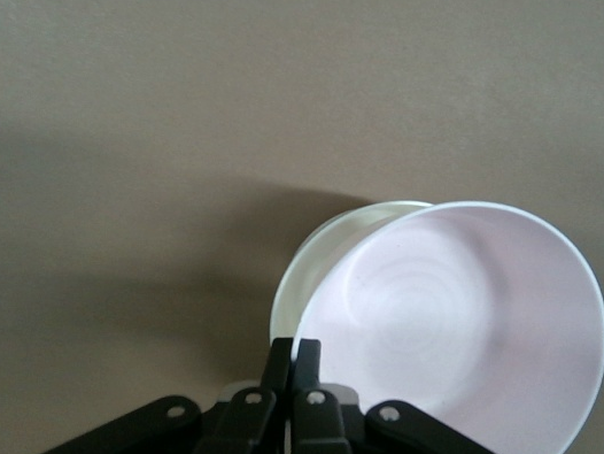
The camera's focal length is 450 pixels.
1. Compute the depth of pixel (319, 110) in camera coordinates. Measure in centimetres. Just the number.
22.1
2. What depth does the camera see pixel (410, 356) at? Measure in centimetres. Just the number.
19.9
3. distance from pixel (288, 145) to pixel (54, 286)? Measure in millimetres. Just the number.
134
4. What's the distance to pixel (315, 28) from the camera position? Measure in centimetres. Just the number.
21.2
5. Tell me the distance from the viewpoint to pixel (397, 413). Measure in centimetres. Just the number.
11.0
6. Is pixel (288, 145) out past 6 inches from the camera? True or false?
true
